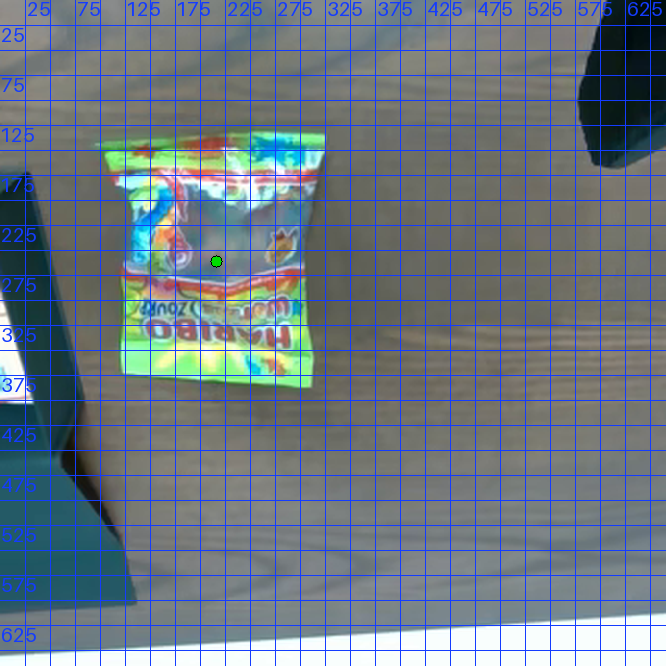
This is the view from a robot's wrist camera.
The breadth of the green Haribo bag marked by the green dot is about 12 centimeters.
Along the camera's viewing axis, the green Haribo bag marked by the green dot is 43 centimeters out.
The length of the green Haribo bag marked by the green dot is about 17 centimeters.
